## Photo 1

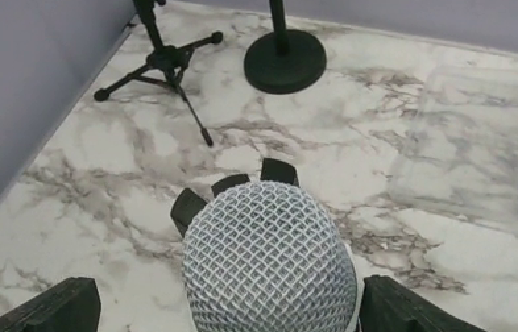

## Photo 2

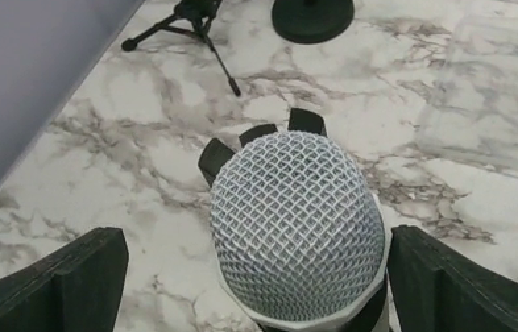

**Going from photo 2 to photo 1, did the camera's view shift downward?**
no

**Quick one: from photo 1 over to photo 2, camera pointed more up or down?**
down

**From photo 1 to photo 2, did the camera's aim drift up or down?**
down

